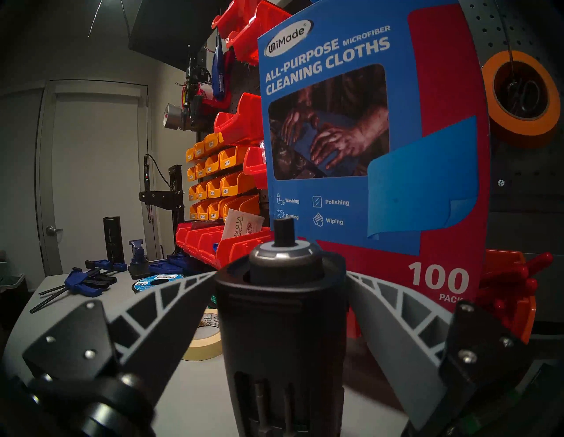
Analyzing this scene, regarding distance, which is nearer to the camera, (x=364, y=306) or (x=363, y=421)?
(x=364, y=306)

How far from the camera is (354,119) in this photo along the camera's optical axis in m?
0.144

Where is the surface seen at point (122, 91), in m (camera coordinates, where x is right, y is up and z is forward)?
(-1.587, 1.281, 1.880)

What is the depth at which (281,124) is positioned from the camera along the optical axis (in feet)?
0.628

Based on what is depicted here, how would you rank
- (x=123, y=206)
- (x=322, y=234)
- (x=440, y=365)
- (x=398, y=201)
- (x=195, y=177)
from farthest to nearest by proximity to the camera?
1. (x=123, y=206)
2. (x=195, y=177)
3. (x=322, y=234)
4. (x=398, y=201)
5. (x=440, y=365)

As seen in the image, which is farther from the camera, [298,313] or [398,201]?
[398,201]

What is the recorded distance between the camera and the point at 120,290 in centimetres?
53.9

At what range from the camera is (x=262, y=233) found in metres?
0.480

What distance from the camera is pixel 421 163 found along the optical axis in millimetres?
120

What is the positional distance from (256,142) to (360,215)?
0.335m

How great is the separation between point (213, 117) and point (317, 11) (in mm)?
712

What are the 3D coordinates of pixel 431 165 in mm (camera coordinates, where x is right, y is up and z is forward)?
(90, 30, 116)

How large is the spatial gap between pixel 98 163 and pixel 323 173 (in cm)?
248.7

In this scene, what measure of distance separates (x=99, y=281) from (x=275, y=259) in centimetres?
69.4

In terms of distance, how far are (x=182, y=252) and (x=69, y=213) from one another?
184.2cm

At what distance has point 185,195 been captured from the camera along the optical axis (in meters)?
1.469

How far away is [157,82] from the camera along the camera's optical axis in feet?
6.248

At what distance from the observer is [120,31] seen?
1701 millimetres

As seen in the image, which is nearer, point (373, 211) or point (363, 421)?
point (373, 211)

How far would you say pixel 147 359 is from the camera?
0.194 ft

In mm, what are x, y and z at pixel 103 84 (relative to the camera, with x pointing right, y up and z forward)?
(-1742, 1323, 1749)

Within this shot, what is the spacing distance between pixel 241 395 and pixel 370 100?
18.3cm

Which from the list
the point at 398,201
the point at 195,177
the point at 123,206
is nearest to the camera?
the point at 398,201
